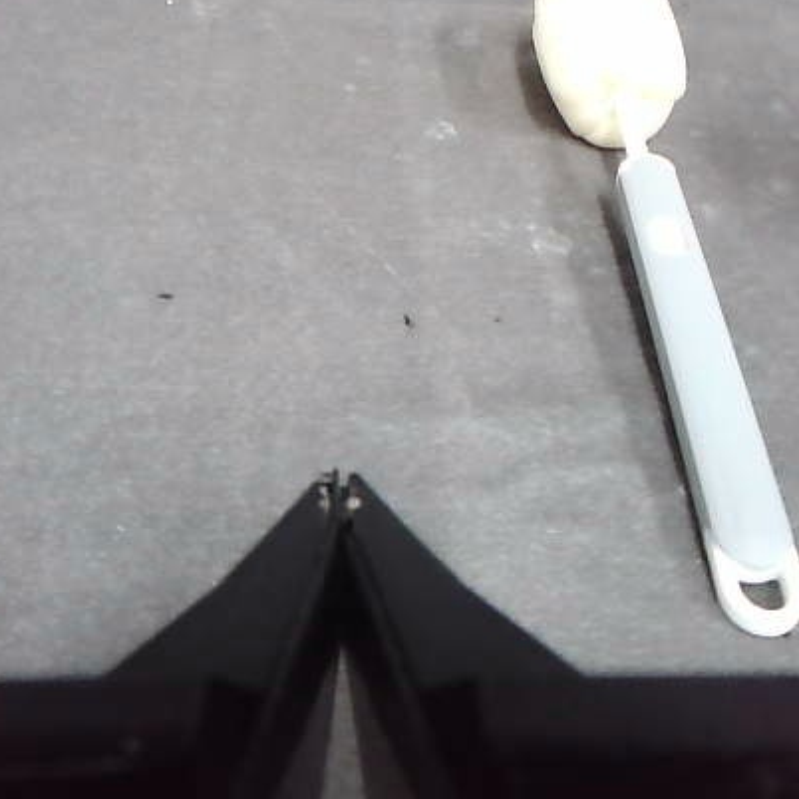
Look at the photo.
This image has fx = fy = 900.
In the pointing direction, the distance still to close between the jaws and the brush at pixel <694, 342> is 11.4cm.
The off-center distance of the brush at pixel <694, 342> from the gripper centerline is 9.7cm to the right.
